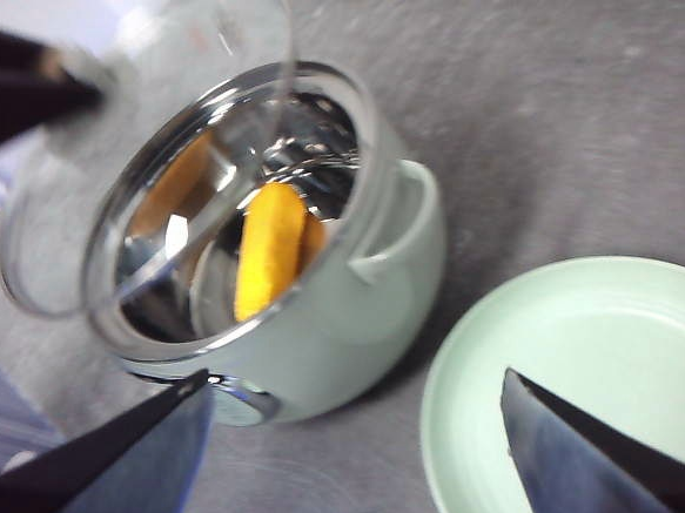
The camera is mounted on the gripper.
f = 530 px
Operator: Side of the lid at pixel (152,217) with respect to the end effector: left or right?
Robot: left
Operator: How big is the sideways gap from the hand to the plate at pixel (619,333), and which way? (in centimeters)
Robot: right: 15.7 centimeters
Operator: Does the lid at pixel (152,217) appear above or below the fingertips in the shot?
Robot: above
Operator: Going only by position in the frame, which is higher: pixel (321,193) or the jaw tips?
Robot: pixel (321,193)
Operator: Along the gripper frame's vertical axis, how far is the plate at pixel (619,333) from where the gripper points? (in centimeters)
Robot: down: 7.3 centimeters
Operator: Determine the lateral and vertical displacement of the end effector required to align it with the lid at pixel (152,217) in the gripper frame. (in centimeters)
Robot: left: 15.8 centimeters; down: 3.1 centimeters
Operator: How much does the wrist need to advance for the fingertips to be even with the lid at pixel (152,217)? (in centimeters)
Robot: about 28.4 centimeters
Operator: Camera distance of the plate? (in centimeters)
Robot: about 31.8 centimeters
